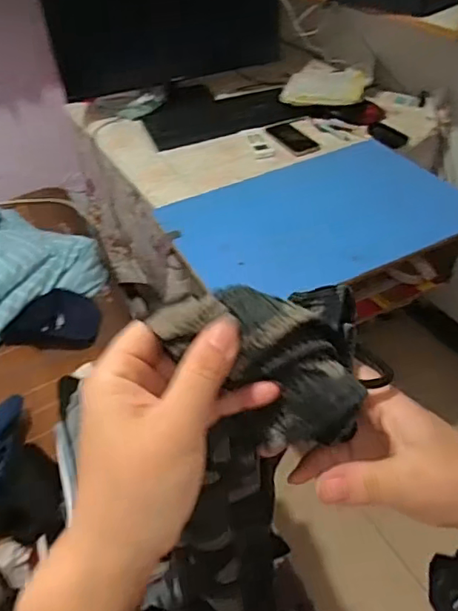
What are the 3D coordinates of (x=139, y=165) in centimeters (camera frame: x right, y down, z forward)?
(-23.2, -36.3, 141.0)

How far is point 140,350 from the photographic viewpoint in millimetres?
261

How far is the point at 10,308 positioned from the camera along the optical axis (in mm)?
1398

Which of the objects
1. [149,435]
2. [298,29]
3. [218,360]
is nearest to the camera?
[149,435]

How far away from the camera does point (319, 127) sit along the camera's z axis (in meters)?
1.503

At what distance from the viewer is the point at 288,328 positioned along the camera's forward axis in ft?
0.885

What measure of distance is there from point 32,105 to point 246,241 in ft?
3.625

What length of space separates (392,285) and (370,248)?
0.173 meters

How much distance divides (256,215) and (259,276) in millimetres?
212

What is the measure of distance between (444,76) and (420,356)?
3.082ft

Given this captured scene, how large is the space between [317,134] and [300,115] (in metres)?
0.105

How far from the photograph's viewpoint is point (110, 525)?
0.222 meters

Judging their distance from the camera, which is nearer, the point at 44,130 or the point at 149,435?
the point at 149,435

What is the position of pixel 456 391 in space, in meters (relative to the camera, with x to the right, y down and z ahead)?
(0.766, 0.287, 1.904)

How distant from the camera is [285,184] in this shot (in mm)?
1321

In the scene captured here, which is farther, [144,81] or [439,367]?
[439,367]

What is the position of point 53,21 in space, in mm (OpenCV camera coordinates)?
(-464, -754, 1412)

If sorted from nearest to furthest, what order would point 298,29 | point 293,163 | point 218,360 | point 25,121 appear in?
point 218,360, point 293,163, point 298,29, point 25,121

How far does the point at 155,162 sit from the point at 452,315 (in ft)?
3.537

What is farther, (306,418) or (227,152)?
(227,152)

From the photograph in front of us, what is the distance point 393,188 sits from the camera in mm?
1247

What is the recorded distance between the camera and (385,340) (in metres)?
2.051

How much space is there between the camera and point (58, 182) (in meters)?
2.019
